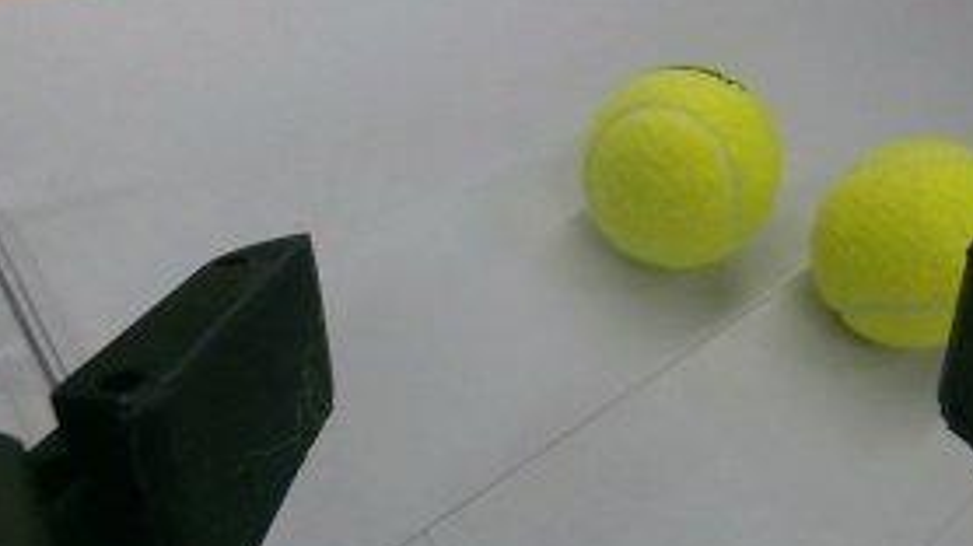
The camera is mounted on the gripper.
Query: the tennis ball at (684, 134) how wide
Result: Around 6.2 cm, I'd say.
